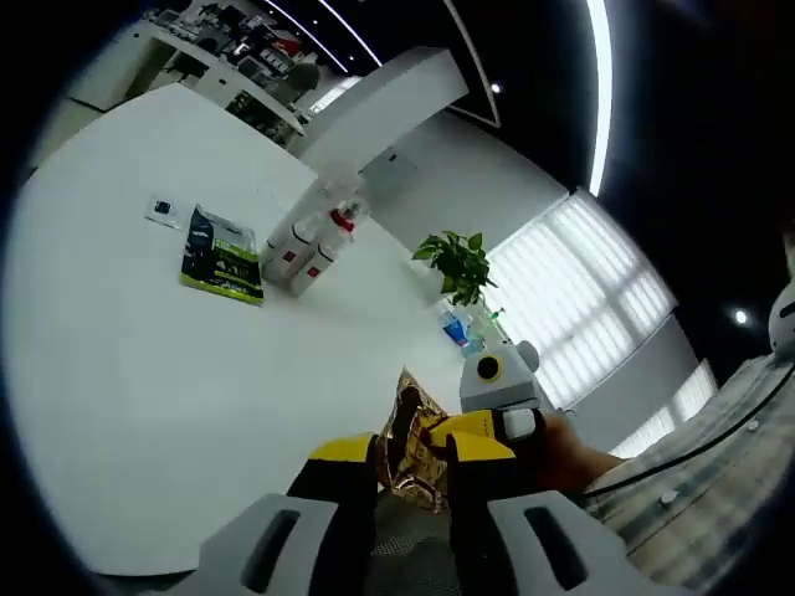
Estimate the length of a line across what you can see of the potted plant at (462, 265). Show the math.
True size ≈ 31.2 cm
Edge pixels: (438, 236), (480, 287)
Size in pixels = √((480 - 438)² + (287 - 236)²) = 66 px
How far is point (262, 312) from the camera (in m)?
0.285
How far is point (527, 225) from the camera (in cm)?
240.4
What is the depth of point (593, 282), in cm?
206.3
